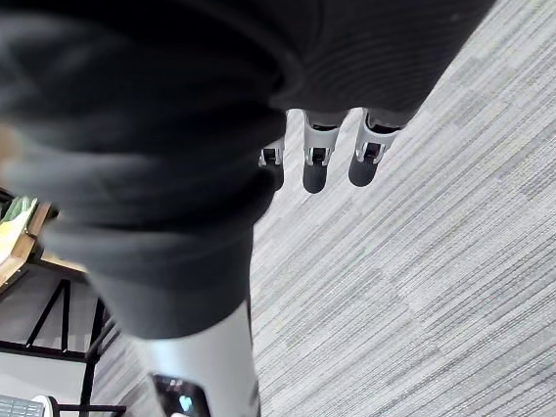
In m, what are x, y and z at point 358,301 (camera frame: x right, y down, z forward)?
(0.187, 0.216, 0.694)

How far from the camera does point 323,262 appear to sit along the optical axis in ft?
2.63

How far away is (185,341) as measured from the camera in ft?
0.23

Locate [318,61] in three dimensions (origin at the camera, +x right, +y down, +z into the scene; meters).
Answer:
(0.008, -0.031, 0.063)

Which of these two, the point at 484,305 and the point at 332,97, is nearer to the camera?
the point at 332,97

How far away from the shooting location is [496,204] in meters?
0.59

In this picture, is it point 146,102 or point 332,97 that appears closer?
point 146,102

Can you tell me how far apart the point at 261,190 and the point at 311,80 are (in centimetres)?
2.7

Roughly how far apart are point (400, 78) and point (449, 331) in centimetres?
61.8

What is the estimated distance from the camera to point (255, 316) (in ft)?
2.90

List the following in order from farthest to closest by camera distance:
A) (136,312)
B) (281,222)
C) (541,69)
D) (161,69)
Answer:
(281,222)
(541,69)
(136,312)
(161,69)

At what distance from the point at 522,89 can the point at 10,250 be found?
1522 mm

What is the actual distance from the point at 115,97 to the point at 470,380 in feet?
2.16

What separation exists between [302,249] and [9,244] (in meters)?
1.03

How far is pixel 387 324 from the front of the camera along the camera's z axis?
24.93 inches

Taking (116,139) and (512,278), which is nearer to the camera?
(116,139)

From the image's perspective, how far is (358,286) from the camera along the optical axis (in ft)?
2.32

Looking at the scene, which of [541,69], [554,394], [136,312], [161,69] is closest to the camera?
[161,69]

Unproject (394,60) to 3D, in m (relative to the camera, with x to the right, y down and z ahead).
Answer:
(0.026, -0.033, 0.069)

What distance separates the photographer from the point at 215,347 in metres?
0.08

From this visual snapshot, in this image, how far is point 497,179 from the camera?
60.3cm

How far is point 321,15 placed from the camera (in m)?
0.05

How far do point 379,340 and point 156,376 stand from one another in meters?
0.65
